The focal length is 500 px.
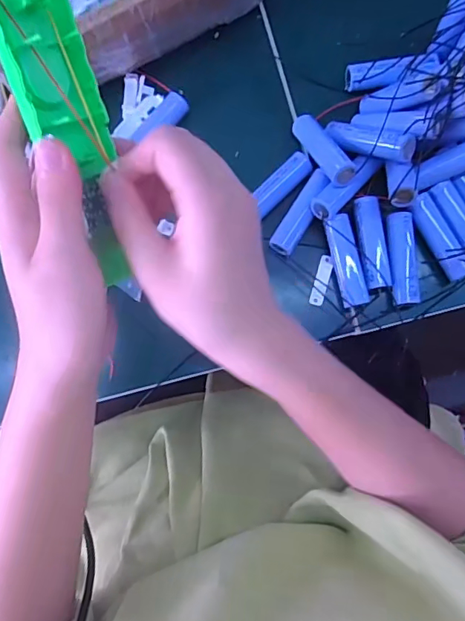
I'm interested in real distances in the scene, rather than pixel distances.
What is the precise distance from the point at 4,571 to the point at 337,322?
0.26m

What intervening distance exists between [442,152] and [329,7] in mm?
155

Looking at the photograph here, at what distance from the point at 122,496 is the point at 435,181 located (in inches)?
13.75

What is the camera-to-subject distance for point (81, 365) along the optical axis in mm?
248

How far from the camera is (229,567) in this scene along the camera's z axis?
0.29m

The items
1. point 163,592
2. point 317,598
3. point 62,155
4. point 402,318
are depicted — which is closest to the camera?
point 62,155

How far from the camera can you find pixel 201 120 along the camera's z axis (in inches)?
15.10

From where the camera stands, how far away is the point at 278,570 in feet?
0.94

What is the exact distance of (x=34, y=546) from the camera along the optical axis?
276 mm

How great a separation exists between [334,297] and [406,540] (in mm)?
161

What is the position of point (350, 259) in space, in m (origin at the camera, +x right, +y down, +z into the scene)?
(0.083, -0.036, 0.353)

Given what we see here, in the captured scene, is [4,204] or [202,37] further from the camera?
[202,37]

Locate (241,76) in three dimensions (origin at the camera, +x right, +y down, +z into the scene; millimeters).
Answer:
(7, -181, 388)

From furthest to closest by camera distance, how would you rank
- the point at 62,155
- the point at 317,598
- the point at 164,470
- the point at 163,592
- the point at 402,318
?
1. the point at 164,470
2. the point at 402,318
3. the point at 163,592
4. the point at 317,598
5. the point at 62,155

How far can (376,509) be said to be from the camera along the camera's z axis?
0.29 meters

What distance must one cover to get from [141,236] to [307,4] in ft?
0.91

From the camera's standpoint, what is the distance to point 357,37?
38.8 cm

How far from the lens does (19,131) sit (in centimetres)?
23.7

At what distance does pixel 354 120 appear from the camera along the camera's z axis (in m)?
0.36

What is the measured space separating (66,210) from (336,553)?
0.821ft

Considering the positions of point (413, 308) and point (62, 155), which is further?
point (413, 308)

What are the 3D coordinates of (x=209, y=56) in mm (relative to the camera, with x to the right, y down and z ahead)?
(-18, -199, 390)

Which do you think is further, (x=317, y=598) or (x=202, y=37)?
(x=202, y=37)
